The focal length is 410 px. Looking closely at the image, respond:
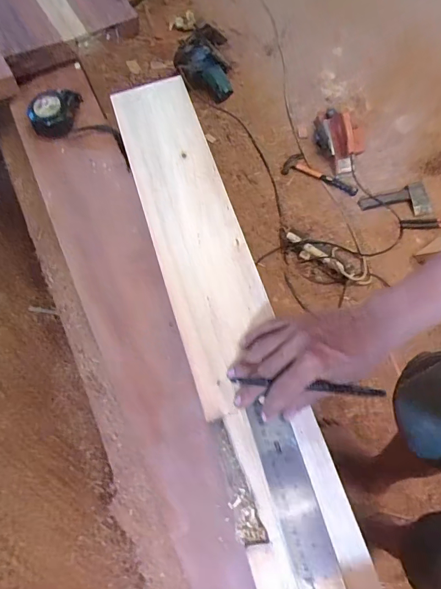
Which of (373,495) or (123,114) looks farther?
(373,495)

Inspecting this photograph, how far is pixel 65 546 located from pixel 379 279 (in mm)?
1092

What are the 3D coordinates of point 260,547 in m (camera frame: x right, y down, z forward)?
(0.037, 0.237, 0.385)

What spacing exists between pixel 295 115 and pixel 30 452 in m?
1.507

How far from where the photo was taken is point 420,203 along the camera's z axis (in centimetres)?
145.4

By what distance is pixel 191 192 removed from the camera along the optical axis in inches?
21.16

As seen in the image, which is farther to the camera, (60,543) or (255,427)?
(60,543)

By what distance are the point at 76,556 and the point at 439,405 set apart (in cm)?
56.8

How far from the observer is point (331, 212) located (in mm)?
1415

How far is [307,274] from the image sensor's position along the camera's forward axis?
131.5 centimetres

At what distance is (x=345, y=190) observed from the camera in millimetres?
1469

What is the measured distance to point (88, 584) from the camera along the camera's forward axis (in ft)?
1.961

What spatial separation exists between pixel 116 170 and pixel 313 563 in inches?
20.53

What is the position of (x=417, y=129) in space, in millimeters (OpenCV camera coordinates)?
(821, -688, 1711)

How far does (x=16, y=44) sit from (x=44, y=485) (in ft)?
2.216

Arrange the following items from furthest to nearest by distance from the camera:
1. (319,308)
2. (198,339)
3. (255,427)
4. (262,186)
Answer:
(262,186)
(319,308)
(198,339)
(255,427)

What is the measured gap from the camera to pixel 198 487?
0.441m

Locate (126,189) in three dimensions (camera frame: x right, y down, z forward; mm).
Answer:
(-131, -146, 571)

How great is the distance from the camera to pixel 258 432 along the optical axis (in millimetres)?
419

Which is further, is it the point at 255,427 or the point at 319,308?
the point at 319,308

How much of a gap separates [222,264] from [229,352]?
4.35 inches

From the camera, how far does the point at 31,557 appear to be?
57.7 centimetres

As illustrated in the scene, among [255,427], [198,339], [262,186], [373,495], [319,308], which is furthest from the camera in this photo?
[262,186]
